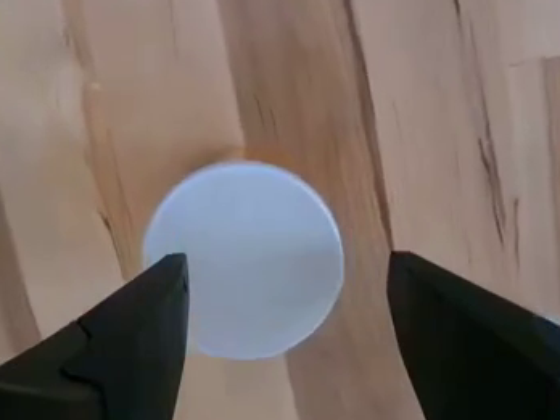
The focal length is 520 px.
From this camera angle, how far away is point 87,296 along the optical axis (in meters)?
0.186

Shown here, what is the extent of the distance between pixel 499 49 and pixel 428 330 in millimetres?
118

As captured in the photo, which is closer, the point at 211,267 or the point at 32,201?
the point at 211,267

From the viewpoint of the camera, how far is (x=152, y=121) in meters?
0.172

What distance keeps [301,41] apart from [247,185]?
77 millimetres

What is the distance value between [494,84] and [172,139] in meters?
0.108

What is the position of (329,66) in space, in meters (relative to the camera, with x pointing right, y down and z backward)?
(0.016, -0.047, -0.170)

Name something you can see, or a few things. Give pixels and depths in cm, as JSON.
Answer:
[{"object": "upright medicine bottle", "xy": [242, 259], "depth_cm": 11.3}]

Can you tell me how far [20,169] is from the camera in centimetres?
17.4

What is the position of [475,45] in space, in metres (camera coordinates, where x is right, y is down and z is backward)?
(0.063, -0.053, -0.171)

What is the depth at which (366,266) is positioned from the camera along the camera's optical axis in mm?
187

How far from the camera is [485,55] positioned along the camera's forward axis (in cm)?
17.2

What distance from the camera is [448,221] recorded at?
0.605 ft

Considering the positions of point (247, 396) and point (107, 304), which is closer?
point (107, 304)

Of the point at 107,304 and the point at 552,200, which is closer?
the point at 107,304

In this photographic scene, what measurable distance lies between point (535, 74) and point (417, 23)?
1.67 inches

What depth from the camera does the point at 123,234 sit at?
0.181 metres

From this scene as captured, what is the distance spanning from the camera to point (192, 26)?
0.165 meters
